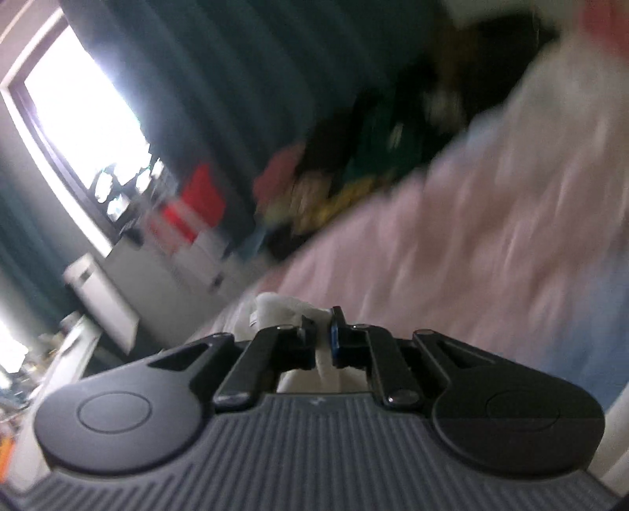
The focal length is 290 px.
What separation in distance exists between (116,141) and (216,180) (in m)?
0.660

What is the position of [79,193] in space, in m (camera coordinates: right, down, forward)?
(-1.411, -0.340, 1.250)

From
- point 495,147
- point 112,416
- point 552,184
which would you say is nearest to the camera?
point 112,416

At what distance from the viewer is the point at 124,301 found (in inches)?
40.85

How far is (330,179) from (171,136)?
0.747 metres

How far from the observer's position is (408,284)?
0.270 meters

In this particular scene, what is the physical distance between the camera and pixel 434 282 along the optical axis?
257 millimetres

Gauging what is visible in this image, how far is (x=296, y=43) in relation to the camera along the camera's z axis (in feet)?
3.663

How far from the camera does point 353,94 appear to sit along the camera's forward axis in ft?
4.095

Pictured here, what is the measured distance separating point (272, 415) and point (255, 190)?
1250 mm

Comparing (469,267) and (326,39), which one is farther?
(326,39)

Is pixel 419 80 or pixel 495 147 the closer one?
pixel 495 147

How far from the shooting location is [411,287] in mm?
266

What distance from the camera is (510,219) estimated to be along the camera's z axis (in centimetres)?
25.0

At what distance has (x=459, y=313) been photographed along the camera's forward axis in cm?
22.2

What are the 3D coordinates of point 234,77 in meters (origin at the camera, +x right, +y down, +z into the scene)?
(-0.393, -0.785, 1.110)

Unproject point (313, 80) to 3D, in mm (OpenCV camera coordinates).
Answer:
(-34, -791, 1194)

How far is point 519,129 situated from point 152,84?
1.404 m

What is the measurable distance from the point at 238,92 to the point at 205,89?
0.156 m

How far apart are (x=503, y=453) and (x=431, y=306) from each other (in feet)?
0.711

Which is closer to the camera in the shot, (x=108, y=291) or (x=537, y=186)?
(x=537, y=186)

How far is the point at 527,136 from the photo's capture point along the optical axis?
11.67 inches

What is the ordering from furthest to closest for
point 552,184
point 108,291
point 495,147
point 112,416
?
1. point 108,291
2. point 495,147
3. point 552,184
4. point 112,416
